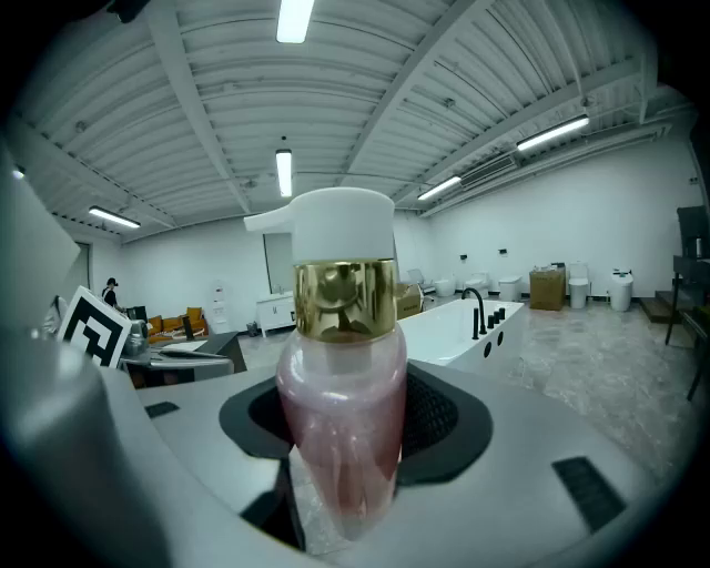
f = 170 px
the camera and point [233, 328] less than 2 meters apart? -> no
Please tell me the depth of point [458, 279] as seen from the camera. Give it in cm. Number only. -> 451.5
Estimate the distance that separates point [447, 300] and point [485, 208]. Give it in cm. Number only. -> 254.1
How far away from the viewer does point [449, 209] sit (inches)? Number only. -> 171.2
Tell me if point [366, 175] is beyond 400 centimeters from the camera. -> no
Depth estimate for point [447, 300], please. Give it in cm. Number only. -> 407.3
